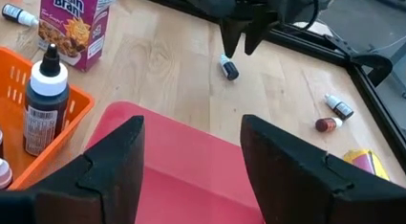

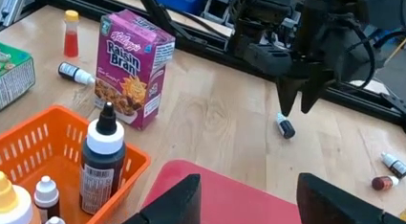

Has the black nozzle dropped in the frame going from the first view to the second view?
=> Yes
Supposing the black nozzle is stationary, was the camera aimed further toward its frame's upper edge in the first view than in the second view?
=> No
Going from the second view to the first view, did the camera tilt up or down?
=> Down
